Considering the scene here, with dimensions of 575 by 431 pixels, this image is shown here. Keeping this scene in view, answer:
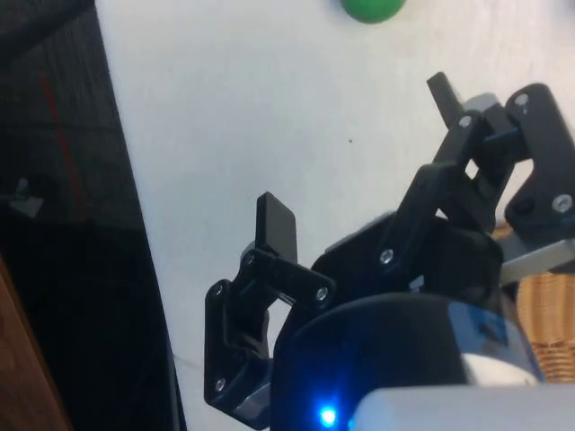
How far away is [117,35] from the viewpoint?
1.298ft

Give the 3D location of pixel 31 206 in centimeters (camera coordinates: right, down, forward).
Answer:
(-73.3, -5.4, 156.8)

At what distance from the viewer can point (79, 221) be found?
1575 millimetres

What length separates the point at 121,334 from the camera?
138.4 centimetres

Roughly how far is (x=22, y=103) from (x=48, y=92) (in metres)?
0.092

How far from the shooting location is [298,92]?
0.400 metres

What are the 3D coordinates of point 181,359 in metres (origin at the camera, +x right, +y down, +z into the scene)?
(-0.122, 0.153, 0.621)

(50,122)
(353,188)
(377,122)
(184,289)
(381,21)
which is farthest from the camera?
(50,122)

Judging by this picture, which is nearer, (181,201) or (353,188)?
(353,188)

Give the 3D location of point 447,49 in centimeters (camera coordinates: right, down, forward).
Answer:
(10.5, -11.6, 36.5)

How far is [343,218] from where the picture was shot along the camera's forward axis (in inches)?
18.26

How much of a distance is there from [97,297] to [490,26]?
1.316m

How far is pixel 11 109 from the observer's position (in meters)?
1.369

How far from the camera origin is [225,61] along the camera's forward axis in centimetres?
39.5

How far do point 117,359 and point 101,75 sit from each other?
67.2 centimetres

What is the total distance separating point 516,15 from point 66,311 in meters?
1.366

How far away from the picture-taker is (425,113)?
1.297 ft

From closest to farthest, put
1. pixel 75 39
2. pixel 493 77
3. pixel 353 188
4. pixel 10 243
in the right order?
pixel 493 77 → pixel 353 188 → pixel 75 39 → pixel 10 243

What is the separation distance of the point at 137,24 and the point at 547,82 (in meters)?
0.284

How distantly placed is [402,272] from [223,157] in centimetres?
32.9

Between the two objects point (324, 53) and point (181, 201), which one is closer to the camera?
point (324, 53)

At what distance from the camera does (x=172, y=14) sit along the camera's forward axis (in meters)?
0.380
